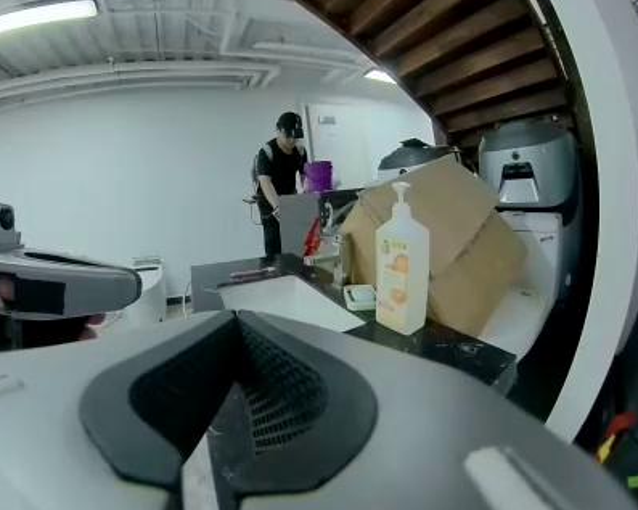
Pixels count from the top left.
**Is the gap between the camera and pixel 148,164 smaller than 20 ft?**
yes

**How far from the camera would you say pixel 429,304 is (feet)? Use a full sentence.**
The z-distance from the camera to pixel 429,304 is 1.9 ft.

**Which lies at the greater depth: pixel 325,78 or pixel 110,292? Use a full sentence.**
In terms of distance to the camera, between pixel 325,78 and pixel 110,292 the larger belongs to pixel 325,78.

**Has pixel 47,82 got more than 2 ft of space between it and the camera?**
yes

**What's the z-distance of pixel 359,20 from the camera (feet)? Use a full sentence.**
The estimated depth of pixel 359,20 from the camera is 4.6 ft.

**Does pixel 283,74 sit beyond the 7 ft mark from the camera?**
yes

